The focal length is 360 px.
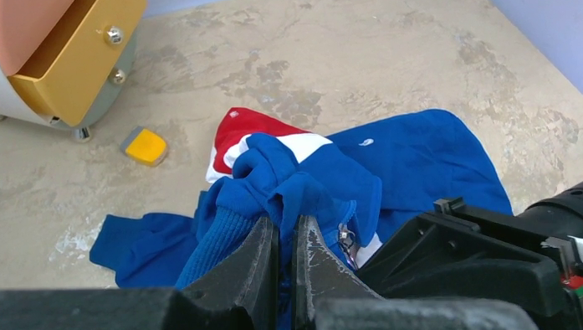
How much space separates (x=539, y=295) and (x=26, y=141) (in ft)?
1.98

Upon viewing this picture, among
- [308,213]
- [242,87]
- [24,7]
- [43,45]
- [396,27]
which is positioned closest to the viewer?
[308,213]

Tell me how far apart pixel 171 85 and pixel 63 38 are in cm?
18.5

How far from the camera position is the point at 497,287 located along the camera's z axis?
0.497 feet

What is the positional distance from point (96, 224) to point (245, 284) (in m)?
0.46

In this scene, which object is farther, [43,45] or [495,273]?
[43,45]

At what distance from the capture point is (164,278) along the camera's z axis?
430 millimetres

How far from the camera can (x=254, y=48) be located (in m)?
0.63

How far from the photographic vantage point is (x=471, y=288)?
161 mm

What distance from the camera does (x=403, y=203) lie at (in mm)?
499

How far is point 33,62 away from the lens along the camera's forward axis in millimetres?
380

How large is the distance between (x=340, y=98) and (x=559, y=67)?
0.49 metres

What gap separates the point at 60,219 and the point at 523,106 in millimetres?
756

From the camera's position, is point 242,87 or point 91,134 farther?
point 242,87

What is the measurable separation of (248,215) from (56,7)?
0.38 m

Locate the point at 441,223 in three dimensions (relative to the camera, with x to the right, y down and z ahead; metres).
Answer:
(0.084, 0.033, 0.197)

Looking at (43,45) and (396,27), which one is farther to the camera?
(396,27)

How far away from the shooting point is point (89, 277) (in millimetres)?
441

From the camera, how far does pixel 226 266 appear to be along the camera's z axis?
9.1 cm

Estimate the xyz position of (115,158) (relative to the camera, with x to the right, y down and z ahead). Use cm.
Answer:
(-24.5, -0.9, 51.2)

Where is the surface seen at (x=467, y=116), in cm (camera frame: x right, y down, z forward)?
(30.9, -8.4, 61.0)

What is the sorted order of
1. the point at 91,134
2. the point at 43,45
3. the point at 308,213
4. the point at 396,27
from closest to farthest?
the point at 308,213, the point at 43,45, the point at 91,134, the point at 396,27

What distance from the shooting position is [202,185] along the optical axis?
1.662 ft
